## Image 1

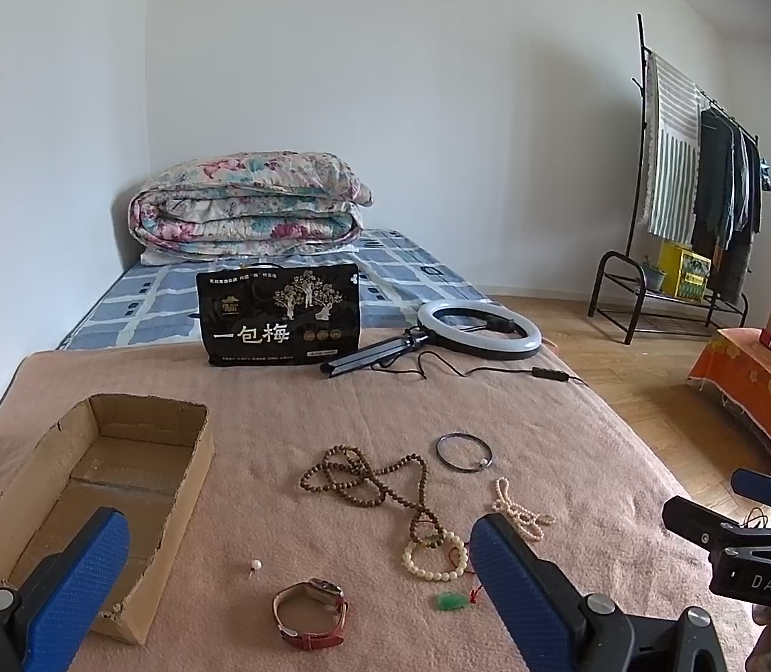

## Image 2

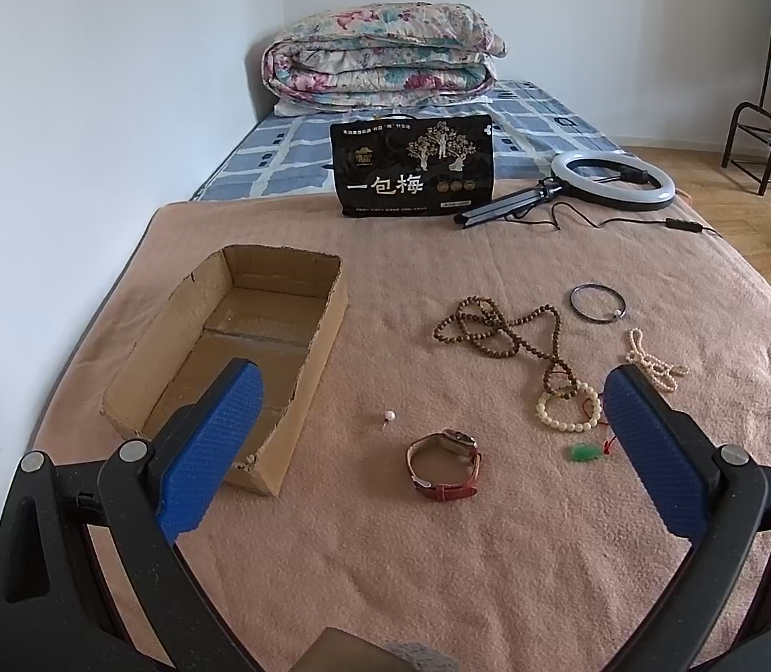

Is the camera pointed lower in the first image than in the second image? No.
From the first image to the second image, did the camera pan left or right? Left.
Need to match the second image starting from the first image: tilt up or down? Down.
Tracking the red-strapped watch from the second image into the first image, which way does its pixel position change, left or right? Left.
